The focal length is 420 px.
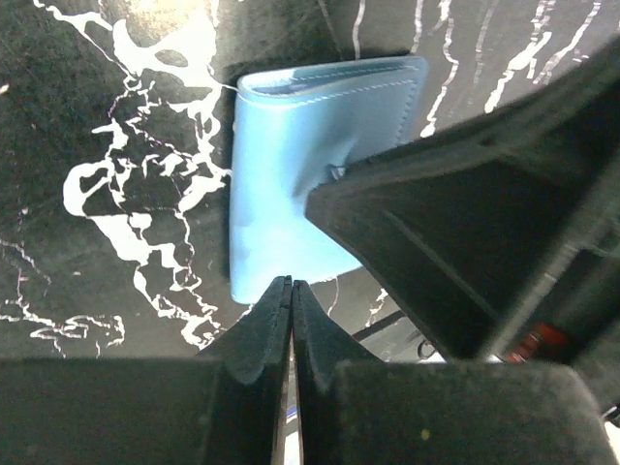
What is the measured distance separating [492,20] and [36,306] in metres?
0.211

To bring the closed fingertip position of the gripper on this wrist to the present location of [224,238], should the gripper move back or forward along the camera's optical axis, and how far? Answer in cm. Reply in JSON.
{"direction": "forward", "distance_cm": 3.0}

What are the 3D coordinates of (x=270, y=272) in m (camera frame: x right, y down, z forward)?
(-0.018, 0.018, 0.189)

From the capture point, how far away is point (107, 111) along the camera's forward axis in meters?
0.118

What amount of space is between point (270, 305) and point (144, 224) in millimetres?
67

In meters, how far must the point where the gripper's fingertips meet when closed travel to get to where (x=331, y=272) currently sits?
0.068

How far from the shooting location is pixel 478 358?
11.4 centimetres

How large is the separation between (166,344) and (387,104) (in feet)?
0.507

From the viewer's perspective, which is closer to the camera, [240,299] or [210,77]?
[210,77]

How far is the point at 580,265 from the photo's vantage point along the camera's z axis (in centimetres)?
9.2

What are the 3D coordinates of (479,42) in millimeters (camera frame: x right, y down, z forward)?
(71, -80, 178)

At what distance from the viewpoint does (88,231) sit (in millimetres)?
141

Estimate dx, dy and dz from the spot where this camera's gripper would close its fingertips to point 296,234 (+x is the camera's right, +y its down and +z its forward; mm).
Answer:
(2, -18, 29)

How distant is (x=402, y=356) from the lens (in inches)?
16.95

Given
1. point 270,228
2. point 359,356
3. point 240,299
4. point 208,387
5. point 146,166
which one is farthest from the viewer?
point 240,299

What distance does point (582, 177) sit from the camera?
3.25 inches

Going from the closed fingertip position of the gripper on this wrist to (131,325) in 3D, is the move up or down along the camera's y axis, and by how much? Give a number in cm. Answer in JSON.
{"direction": "down", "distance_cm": 2.3}

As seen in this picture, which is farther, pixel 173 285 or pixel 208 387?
pixel 173 285

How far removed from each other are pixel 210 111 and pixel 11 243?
0.250 feet

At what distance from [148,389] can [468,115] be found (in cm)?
21.1

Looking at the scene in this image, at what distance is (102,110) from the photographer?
117 millimetres

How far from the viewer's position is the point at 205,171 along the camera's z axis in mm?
150

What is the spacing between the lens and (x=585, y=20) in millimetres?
207

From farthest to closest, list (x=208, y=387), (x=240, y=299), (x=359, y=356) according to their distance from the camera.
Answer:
1. (x=240, y=299)
2. (x=359, y=356)
3. (x=208, y=387)

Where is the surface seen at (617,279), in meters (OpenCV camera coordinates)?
(0.065, 0.010, 0.089)

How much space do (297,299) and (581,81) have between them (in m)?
0.082

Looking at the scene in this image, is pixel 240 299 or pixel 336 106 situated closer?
pixel 336 106
